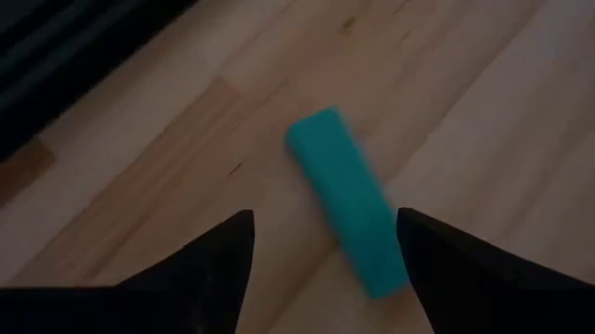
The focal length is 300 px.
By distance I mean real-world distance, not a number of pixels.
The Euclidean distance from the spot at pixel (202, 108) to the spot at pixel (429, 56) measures 11.3 centimetres.
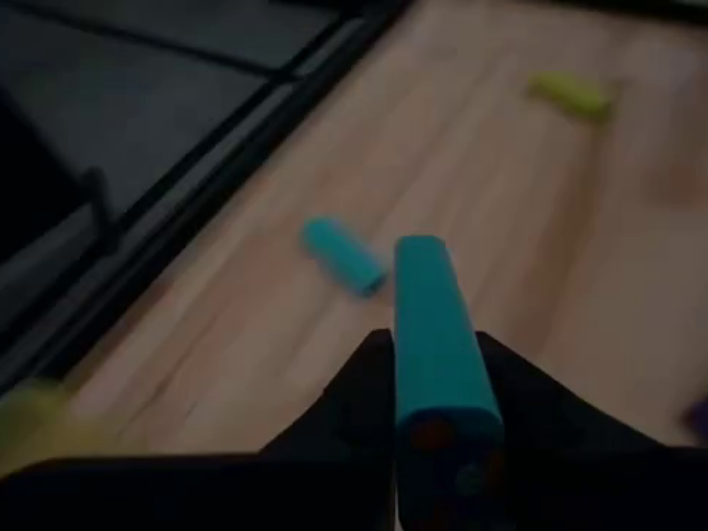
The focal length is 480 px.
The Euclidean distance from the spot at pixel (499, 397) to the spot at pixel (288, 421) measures 23.5 centimetres.
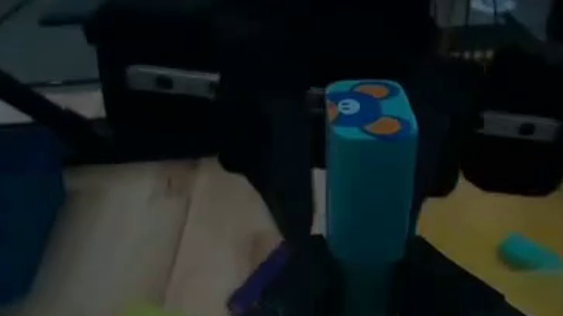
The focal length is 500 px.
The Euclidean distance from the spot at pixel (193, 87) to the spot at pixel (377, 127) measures 12.1 centimetres.
